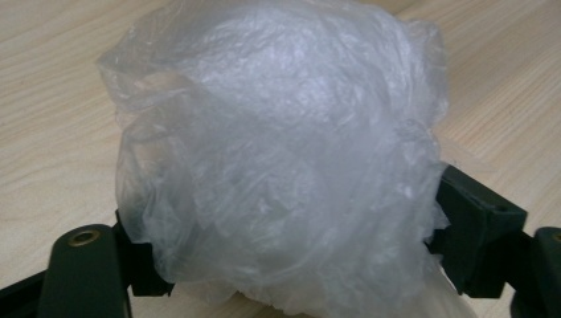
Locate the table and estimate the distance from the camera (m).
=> <40, 100>, 0.15 m
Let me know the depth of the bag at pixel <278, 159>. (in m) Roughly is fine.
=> 0.07 m
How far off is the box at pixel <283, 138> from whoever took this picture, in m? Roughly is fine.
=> no box in this image
